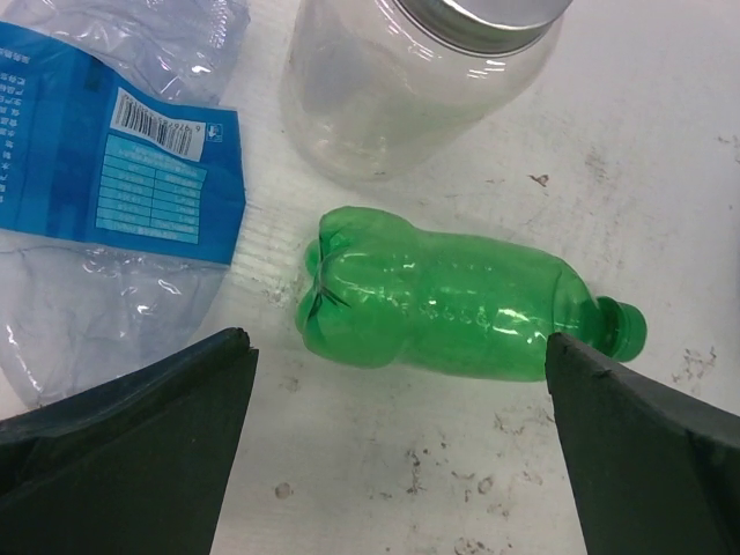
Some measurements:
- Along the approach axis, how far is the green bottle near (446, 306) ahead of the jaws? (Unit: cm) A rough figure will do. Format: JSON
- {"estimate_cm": 3}
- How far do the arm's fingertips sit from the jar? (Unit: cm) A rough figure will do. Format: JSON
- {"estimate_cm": 7}
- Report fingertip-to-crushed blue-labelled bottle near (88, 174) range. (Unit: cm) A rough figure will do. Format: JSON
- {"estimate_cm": 12}
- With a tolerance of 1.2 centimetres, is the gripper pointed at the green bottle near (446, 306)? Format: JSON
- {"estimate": false}
